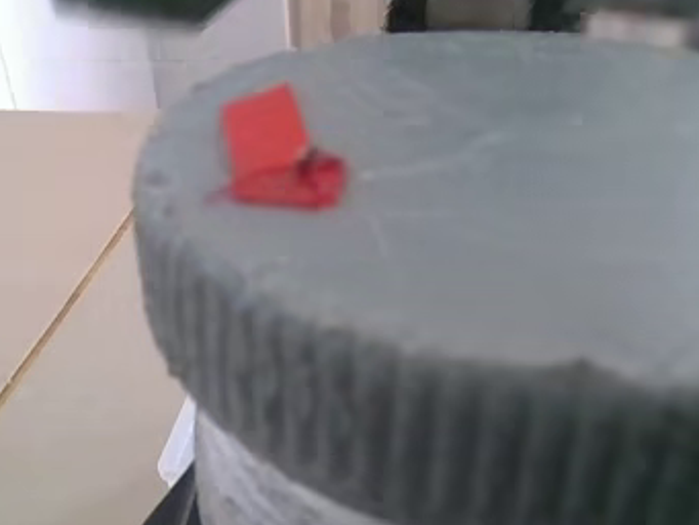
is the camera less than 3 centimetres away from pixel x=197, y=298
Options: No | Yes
No
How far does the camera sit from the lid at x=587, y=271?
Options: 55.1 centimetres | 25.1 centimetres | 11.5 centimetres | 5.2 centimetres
5.2 centimetres
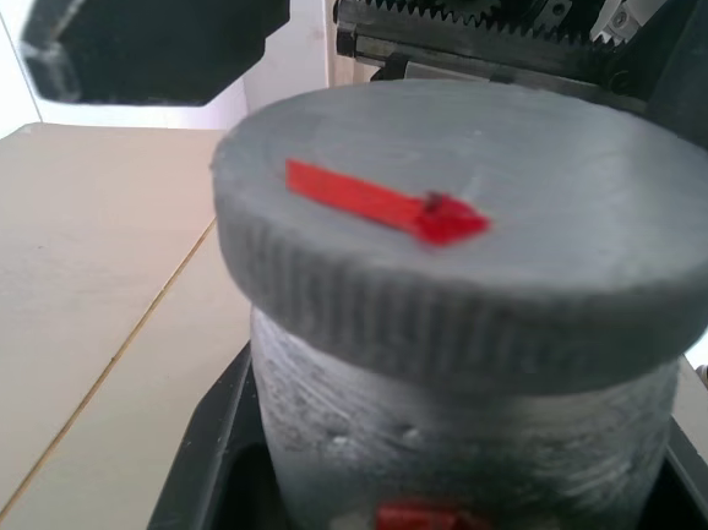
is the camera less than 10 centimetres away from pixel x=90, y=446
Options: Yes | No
No
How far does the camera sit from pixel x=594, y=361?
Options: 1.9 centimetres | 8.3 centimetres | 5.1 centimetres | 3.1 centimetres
5.1 centimetres
